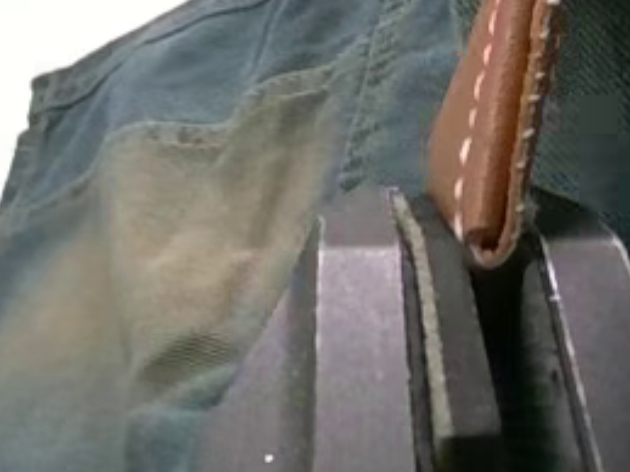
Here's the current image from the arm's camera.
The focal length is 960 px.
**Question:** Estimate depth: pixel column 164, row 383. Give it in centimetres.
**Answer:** ~24.1 cm

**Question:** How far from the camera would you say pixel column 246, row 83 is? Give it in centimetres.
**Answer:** ~30.6 cm

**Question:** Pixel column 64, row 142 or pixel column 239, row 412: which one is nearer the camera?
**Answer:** pixel column 239, row 412

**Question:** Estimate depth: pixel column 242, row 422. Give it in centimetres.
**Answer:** ~6.5 cm

